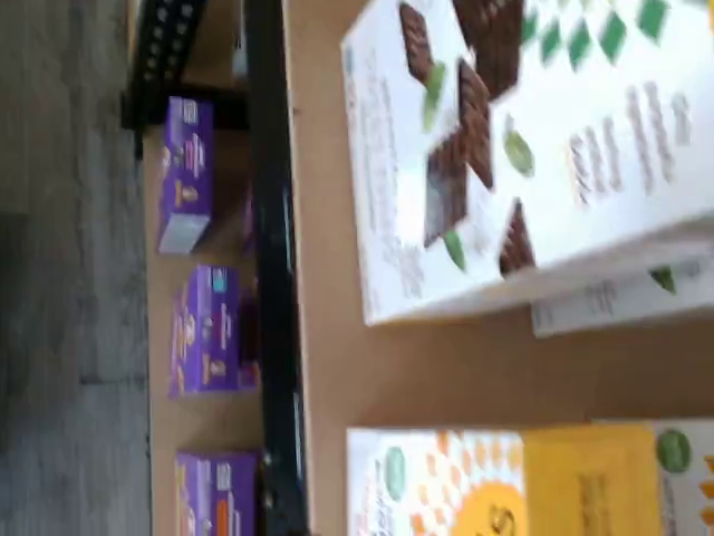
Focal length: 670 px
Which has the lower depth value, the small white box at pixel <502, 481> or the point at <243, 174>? The small white box at pixel <502, 481> sits closer.
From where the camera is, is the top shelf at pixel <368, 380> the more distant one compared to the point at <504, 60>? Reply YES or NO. YES
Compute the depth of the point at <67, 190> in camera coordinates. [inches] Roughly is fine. About 38 inches from the camera.
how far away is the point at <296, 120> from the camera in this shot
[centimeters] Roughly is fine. About 32 centimeters.
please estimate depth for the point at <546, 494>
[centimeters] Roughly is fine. The depth is 17 centimeters.
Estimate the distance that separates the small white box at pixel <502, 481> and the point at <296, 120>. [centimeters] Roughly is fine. I get 20 centimeters.
